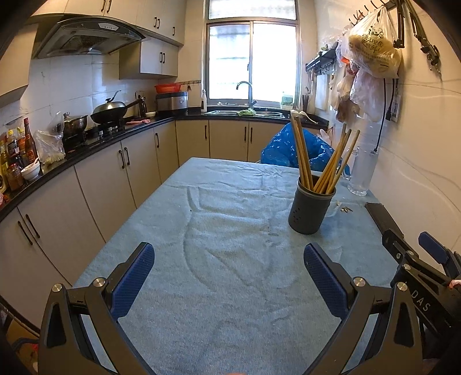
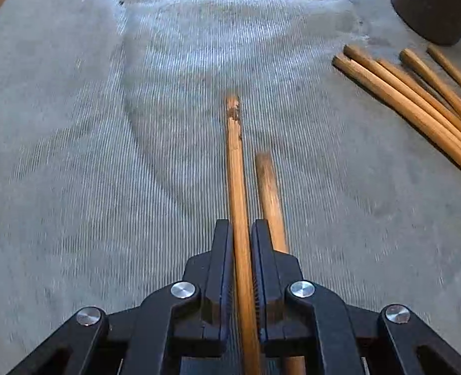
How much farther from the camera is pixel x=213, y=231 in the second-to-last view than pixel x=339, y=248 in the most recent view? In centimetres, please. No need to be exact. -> 21 centimeters
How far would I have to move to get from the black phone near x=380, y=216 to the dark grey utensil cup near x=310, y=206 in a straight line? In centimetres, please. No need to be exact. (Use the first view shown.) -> 29 centimeters
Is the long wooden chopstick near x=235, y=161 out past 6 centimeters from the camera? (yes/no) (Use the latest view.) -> yes
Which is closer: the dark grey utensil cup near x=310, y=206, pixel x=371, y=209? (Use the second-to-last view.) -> the dark grey utensil cup near x=310, y=206
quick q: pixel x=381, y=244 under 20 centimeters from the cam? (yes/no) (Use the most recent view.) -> yes
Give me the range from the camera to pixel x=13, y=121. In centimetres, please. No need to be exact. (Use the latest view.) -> 14 centimeters
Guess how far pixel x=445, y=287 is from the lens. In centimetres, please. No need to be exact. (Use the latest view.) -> 12 centimeters
